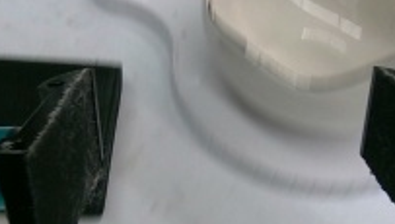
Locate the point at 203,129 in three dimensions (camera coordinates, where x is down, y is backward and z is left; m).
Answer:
(0.010, -0.236, -0.003)

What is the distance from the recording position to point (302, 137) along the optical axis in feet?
0.770

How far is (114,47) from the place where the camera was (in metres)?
0.284

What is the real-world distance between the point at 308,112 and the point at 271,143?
0.038 meters

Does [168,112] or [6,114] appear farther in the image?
[168,112]

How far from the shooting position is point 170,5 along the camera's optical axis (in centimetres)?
29.9

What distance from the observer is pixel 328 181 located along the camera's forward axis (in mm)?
218

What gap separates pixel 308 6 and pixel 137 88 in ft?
0.393

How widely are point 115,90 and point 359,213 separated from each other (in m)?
0.147

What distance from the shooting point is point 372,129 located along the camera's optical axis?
111 millimetres

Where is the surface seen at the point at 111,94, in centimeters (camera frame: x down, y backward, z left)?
(-1.0, -23.3, 4.7)

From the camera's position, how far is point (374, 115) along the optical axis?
0.110 meters

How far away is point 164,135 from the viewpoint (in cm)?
24.2

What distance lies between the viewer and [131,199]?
21.4 centimetres

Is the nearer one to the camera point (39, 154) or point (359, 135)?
point (39, 154)

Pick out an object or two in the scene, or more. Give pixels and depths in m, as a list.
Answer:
- bowl [345, 5]: 0.260 m

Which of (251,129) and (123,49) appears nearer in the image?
(251,129)

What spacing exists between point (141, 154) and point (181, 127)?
30 millimetres
